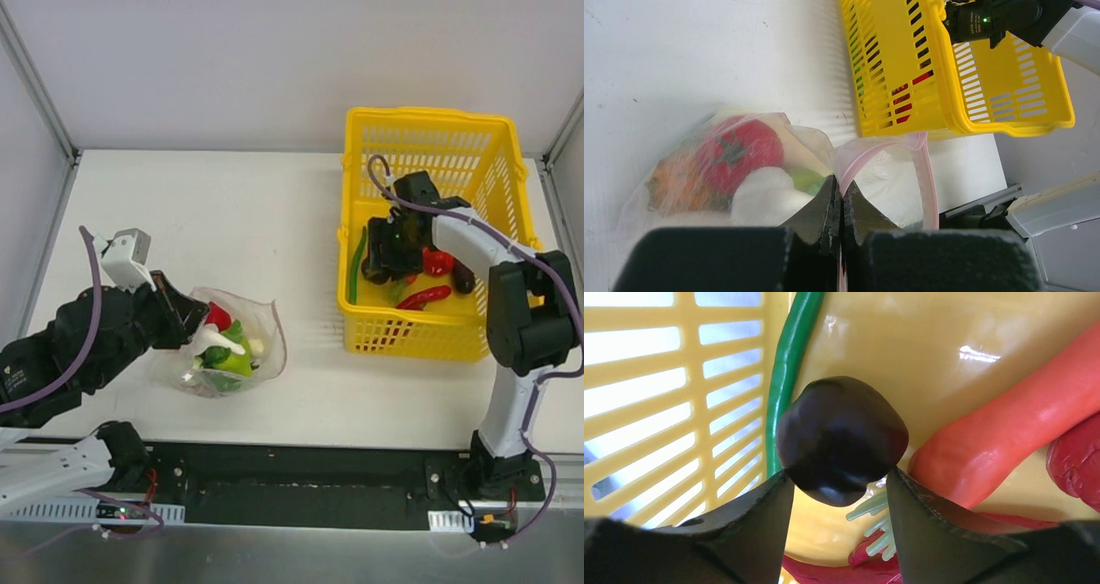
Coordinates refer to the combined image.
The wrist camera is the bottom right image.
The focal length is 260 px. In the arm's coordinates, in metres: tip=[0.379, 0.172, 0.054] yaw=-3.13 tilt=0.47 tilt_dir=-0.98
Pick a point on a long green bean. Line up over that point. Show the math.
Long green bean: at (794, 359)
Spot straight below the gripper: (838, 470)
Error right in the picture ≈ -0.029 m
Error up in the picture ≈ 0.057 m
Picture right, in the arm's axes = (cos(yaw), sin(yaw)) = (cos(-3.13), sin(-3.13)) = (-1.000, -0.012)
Picture up, in the arm's axes = (-sin(yaw), cos(yaw)) = (0.012, -1.000)
Move = error right × picture right + error up × picture up = -0.029 × (-1.000, -0.012) + 0.057 × (0.012, -1.000) = (0.030, -0.057) m
New position = tip + move = (0.379, 0.172) + (0.030, -0.057) = (0.409, 0.115) m
Length of the move = √(0.030² + (-0.057)²) = 0.064 m
Lined up before moving (within 0.02 m)? 0.064 ≥ 0.02, so no
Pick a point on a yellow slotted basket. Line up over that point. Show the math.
Yellow slotted basket: at (664, 365)
Spot straight below the gripper: (838, 470)
Error right in the picture ≈ -0.050 m
Error up in the picture ≈ 0.067 m
Picture right, in the arm's axes = (cos(yaw), sin(yaw)) = (cos(-3.13), sin(-3.13)) = (-1.000, -0.012)
Picture up, in the arm's axes = (-sin(yaw), cos(yaw)) = (0.012, -1.000)
Move = error right × picture right + error up × picture up = -0.050 × (-1.000, -0.012) + 0.067 × (0.012, -1.000) = (0.051, -0.066) m
New position = tip + move = (0.379, 0.172) + (0.051, -0.066) = (0.430, 0.106) m
Length of the move = √(0.051² + (-0.066)²) = 0.083 m
Lined up before moving (within 0.02 m)? 0.083 ≥ 0.02, so no
